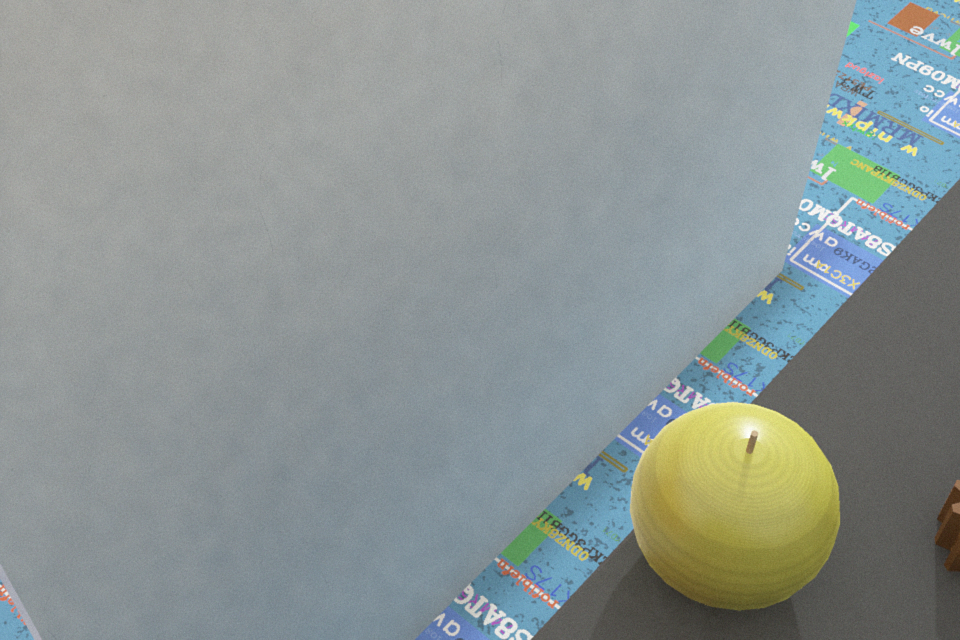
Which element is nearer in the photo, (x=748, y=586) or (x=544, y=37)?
(x=748, y=586)

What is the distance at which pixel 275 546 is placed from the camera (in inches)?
40.32

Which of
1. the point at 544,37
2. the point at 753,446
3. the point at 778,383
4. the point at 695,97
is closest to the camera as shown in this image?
the point at 753,446

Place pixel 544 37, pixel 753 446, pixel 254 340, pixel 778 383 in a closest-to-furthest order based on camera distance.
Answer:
pixel 753 446
pixel 778 383
pixel 254 340
pixel 544 37

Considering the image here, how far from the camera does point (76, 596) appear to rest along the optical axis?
844mm

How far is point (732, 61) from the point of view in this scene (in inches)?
48.47

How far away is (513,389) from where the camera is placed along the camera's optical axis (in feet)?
4.051

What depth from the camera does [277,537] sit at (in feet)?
3.343

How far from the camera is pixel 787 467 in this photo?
1.404ft

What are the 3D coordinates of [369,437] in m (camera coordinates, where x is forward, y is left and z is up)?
(1.052, 0.092, -0.097)

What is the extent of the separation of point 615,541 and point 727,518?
106.5cm

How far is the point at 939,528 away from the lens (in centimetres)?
48.2

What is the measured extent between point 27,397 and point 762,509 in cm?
44.9

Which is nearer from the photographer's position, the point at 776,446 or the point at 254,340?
the point at 776,446

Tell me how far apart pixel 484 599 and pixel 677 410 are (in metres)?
0.358

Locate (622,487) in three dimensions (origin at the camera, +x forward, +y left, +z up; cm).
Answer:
(151.5, -17.0, -20.0)

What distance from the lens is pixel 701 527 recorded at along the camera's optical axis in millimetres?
424

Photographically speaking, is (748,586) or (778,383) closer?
(748,586)

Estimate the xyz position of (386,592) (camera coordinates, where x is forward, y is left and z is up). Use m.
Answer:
(1.254, 0.092, -0.269)

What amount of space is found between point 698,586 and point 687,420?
0.058m

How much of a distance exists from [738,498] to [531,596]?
102.9 centimetres

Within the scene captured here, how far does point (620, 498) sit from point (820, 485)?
108.5cm

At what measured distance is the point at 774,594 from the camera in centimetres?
43.3
